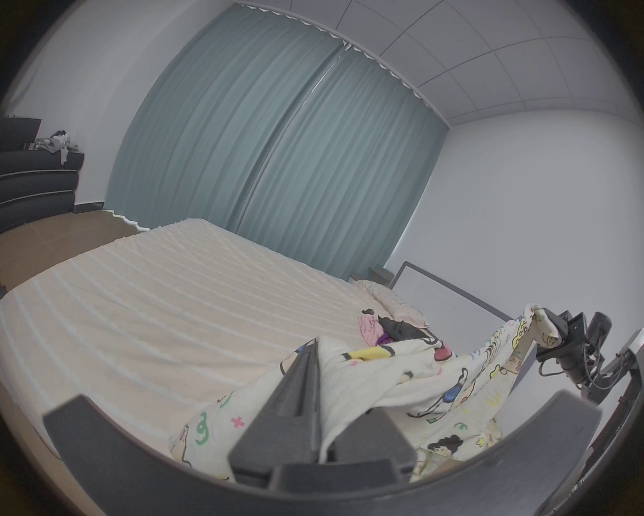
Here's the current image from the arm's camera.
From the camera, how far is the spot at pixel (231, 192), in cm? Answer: Approximately 141.8 cm
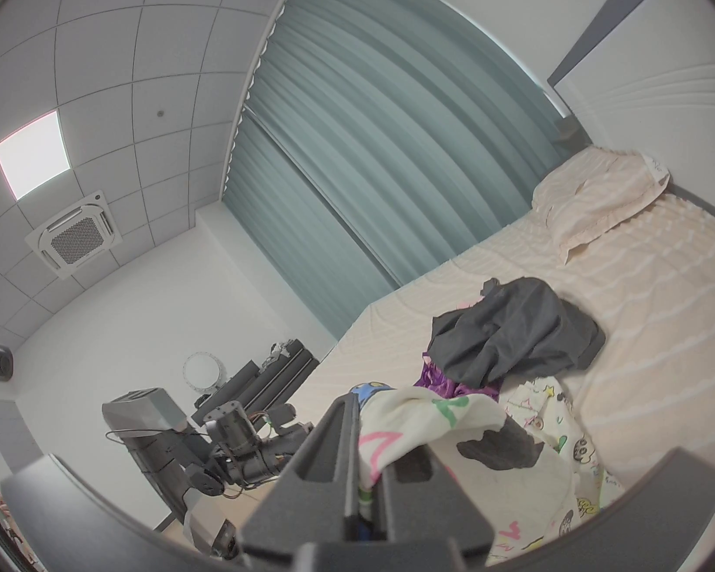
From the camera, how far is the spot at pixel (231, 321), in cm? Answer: Approximately 290.9 cm
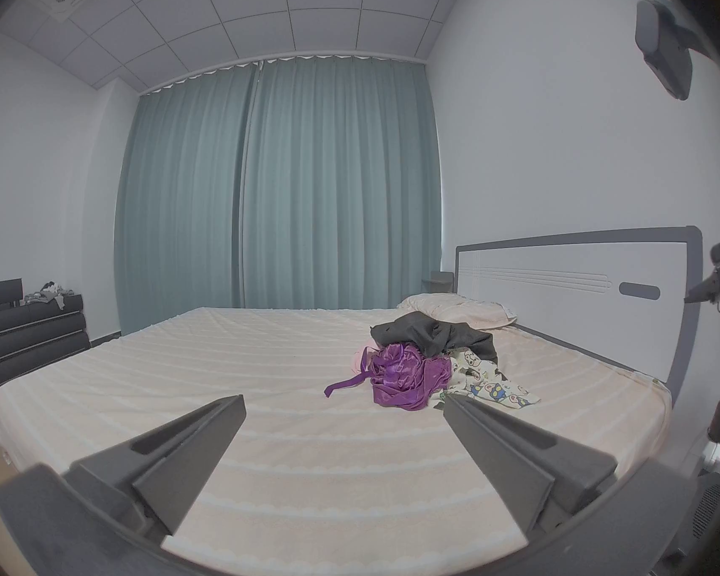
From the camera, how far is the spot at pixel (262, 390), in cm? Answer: Approximately 48.6 cm
